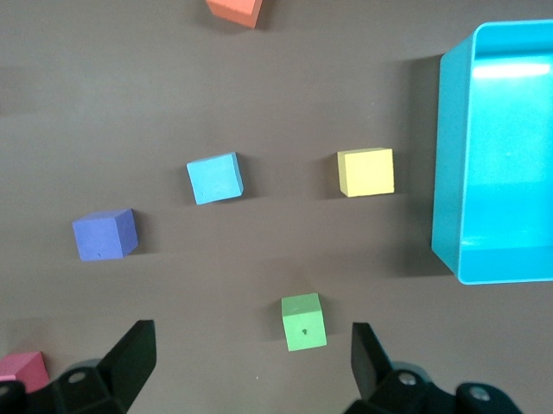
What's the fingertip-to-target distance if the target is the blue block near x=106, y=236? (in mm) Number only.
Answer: 382
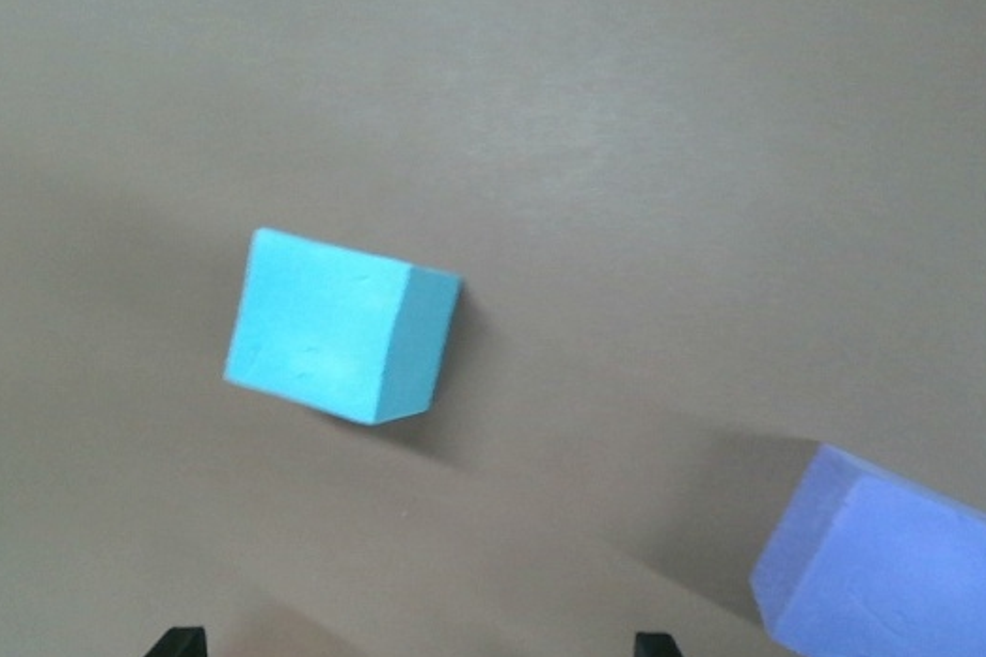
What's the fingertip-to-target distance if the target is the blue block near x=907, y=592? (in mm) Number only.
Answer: 145
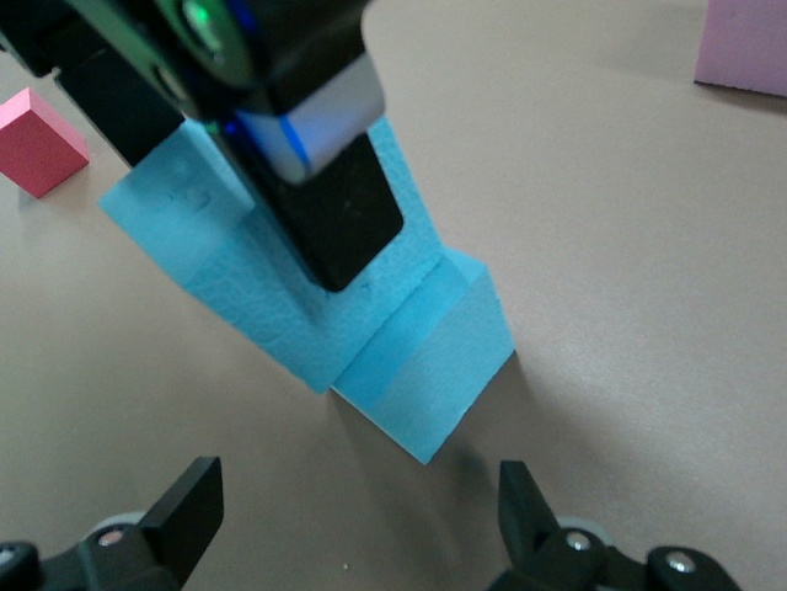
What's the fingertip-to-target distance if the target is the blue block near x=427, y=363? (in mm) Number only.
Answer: 45
